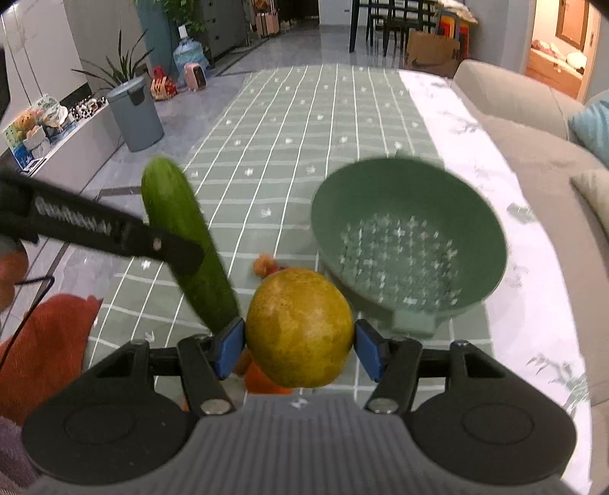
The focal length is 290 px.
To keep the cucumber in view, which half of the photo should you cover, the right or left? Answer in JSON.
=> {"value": "right"}
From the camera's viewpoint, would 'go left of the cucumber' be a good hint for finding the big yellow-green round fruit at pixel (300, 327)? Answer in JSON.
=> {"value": "no"}
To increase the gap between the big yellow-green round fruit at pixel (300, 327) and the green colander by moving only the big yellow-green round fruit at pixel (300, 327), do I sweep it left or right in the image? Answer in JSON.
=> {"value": "left"}
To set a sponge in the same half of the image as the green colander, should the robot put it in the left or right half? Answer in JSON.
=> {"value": "right"}
